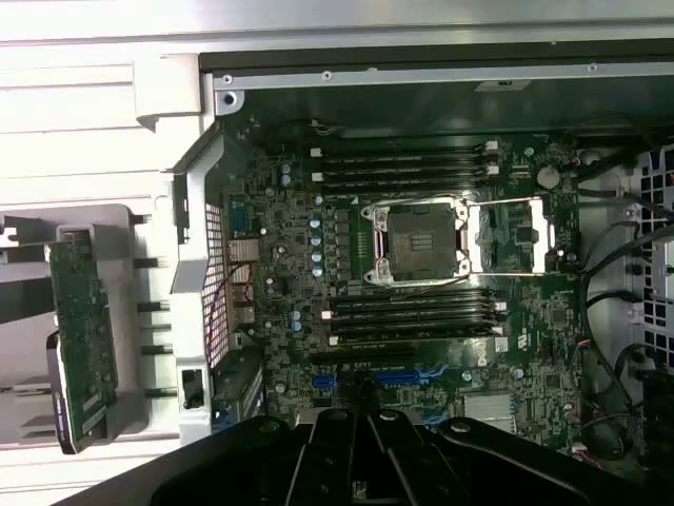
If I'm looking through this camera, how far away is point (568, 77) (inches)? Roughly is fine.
The depth is 8in.

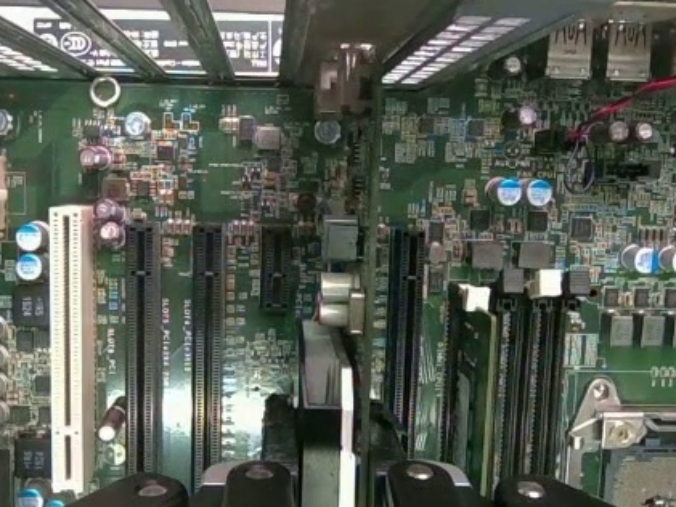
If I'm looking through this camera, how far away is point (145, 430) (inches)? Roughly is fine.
The depth is 8in.

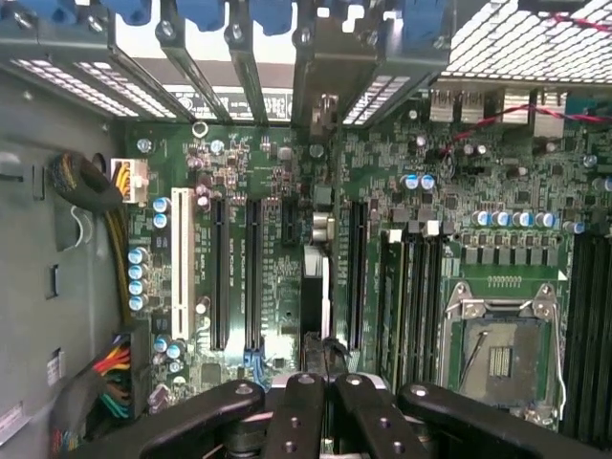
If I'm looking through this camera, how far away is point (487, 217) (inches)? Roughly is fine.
The depth is 9in.

